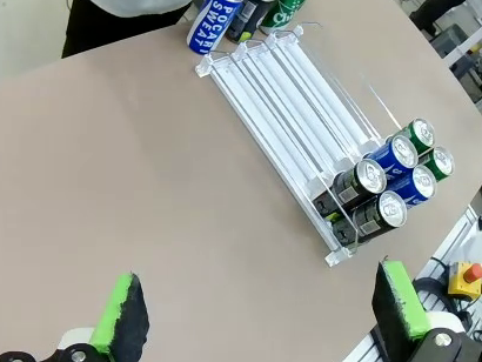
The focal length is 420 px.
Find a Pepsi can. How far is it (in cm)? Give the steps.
Pixel: (396, 155)
Edges: (384, 145), (406, 173)
Size in the image = √((406 - 384)² + (173 - 145)²) = 36 px
True size ≈ 5.1 cm
Distance = focal length · true size / size in the image = 420 · 5.1 / 36 = 59.5 cm
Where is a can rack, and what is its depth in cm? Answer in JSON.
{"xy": [310, 128], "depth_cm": 72.2}
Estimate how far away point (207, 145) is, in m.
0.631
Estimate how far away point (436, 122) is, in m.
0.903
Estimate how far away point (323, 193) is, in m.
0.625
